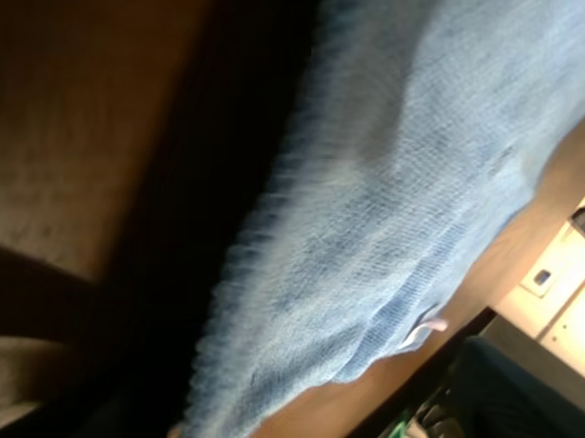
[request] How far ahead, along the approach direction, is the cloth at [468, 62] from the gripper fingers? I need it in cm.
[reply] 4.8 centimeters
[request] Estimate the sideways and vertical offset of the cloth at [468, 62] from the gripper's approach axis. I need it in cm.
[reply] 4.2 centimeters right, 5.7 centimeters up
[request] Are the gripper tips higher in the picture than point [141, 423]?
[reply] yes
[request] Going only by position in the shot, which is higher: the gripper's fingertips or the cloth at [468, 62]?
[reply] the cloth at [468, 62]
